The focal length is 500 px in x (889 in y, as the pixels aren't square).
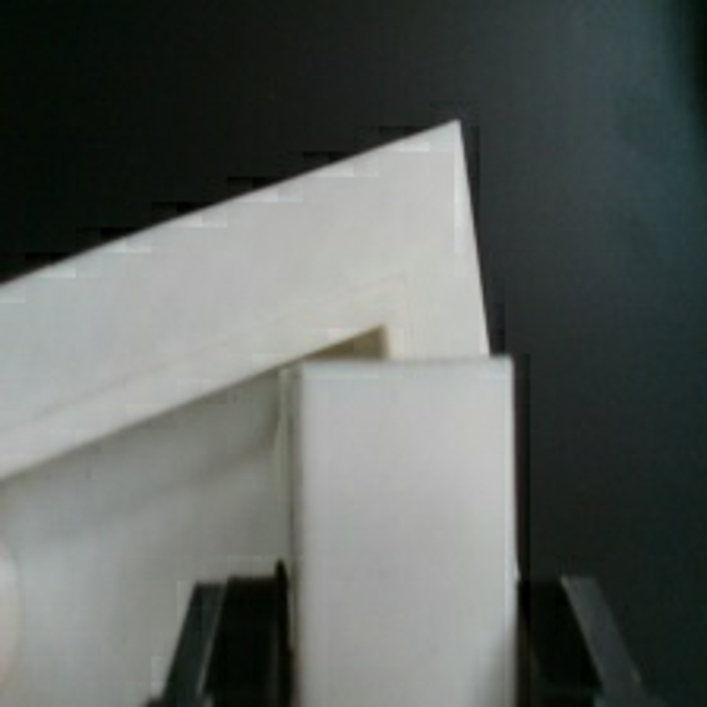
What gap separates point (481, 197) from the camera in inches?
6.52

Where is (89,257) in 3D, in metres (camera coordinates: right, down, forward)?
(-0.070, -0.013, 0.130)

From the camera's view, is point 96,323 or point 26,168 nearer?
point 96,323

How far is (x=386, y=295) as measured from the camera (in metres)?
0.134

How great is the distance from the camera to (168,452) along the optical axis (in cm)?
15.8

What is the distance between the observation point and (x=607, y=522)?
0.550ft

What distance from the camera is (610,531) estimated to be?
0.550 feet

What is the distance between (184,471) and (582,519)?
130 millimetres

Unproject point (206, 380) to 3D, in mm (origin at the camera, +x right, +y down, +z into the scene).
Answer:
(-40, 5, 132)

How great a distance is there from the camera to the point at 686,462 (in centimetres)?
17.0

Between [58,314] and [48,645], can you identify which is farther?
[48,645]

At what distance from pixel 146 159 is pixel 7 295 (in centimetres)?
4.6

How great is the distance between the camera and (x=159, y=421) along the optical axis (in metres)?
0.158

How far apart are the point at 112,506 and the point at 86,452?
0.012 metres

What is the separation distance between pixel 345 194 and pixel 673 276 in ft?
0.382

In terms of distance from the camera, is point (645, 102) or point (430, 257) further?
point (645, 102)

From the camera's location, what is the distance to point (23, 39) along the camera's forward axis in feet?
0.517

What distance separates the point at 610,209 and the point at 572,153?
0.055ft

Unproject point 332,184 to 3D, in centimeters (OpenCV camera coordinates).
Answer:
(-0.7, -2.5, 13.4)

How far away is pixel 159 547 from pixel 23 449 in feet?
0.140

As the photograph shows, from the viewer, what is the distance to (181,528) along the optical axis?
0.518ft
